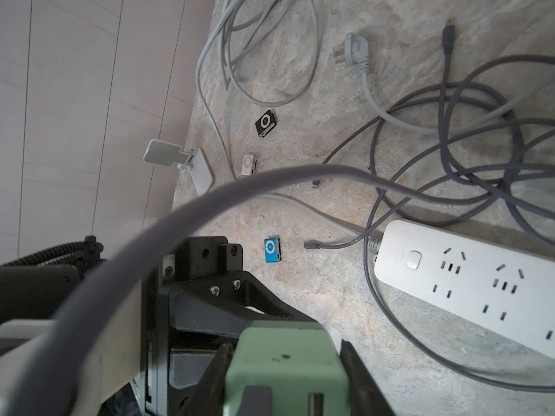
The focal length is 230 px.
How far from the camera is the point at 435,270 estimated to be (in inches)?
9.60

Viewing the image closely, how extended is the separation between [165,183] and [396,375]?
71.5cm

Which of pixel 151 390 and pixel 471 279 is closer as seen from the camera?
pixel 151 390

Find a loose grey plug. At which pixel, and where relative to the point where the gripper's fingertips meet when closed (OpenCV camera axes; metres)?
[310, 245], offset (0.051, 0.003, 0.284)

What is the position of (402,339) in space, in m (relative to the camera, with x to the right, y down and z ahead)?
(0.158, 0.155, 0.283)

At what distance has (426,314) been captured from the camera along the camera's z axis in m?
0.269

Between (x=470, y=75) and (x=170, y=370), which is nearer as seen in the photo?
(x=170, y=370)

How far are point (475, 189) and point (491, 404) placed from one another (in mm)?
208

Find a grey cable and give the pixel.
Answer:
(211, 194)

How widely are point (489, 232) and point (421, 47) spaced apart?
0.728 feet

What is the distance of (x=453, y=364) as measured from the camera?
0.815ft

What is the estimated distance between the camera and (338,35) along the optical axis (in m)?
0.376

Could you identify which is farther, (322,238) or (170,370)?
(322,238)

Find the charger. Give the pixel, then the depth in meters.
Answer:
[283,360], 0.077 meters

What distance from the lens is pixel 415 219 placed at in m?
0.285

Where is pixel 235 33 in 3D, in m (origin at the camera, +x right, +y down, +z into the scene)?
(-0.092, -0.358, 0.535)

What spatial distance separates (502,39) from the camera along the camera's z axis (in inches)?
9.78

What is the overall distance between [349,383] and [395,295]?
10.30 inches

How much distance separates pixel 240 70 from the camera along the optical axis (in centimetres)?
52.9

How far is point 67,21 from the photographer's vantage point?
48.6 centimetres
